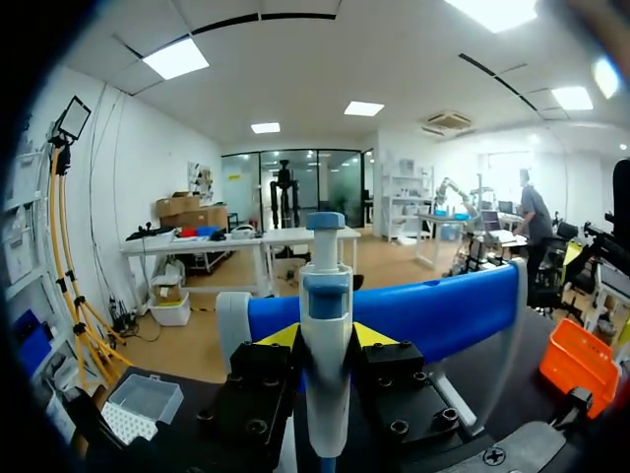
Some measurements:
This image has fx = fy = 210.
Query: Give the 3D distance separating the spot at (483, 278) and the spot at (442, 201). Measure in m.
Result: ~2.85 metres
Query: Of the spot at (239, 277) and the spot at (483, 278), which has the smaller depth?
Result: the spot at (483, 278)
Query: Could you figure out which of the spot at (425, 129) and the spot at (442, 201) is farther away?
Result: the spot at (425, 129)
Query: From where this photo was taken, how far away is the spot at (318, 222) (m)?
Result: ~0.09 metres
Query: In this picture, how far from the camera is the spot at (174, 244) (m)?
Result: ~1.44 metres
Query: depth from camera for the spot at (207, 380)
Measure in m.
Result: ~1.02 metres
